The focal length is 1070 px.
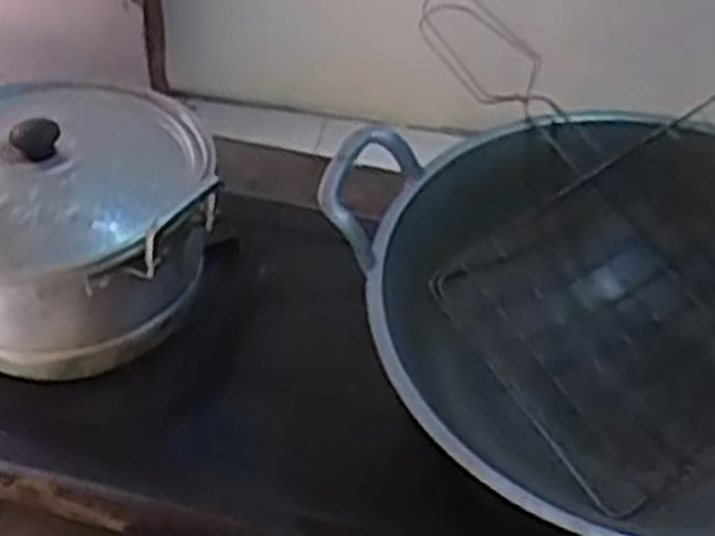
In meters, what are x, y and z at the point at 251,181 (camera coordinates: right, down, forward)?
(-0.122, -0.100, 1.229)

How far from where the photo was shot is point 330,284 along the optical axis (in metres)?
0.948

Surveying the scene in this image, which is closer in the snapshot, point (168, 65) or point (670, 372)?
point (670, 372)

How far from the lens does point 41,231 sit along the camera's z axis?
69.9cm

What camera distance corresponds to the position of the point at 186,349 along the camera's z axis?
0.763 meters

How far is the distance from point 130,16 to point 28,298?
1482 millimetres

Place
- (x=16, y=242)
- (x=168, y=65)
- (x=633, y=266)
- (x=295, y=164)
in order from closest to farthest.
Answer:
(x=16, y=242) < (x=633, y=266) < (x=295, y=164) < (x=168, y=65)

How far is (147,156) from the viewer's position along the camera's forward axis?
2.455 feet

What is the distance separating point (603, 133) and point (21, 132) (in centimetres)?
42.1

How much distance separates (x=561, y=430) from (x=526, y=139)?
22.2cm

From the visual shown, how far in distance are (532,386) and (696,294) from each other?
13.4 cm

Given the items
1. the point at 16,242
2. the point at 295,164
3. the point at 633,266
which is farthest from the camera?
the point at 295,164

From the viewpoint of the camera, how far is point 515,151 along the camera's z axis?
787 millimetres

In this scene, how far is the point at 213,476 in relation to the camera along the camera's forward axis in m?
0.796

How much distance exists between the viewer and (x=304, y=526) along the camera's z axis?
31.21 inches

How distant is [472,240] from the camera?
2.534 feet

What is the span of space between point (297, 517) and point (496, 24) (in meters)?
0.421

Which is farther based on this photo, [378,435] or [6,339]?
[378,435]

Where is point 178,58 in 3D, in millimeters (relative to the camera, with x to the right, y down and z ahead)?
(-348, -408, 2076)

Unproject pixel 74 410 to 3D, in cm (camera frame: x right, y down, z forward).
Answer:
(-20.7, 10.5, 78.9)

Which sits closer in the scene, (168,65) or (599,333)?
(599,333)

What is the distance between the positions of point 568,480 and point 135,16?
162.4cm

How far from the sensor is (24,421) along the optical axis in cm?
79.2
